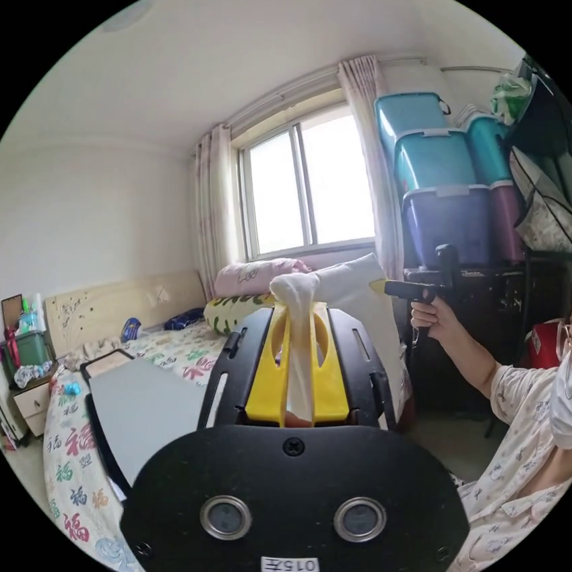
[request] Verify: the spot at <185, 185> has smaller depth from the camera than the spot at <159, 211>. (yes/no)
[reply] No.
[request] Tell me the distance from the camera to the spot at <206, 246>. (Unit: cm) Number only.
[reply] 302
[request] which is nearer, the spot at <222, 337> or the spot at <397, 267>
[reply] spot at <397, 267>
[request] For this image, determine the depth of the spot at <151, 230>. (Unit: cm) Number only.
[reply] 272
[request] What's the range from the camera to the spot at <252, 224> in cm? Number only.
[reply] 307
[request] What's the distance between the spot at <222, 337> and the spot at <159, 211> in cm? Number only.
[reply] 259
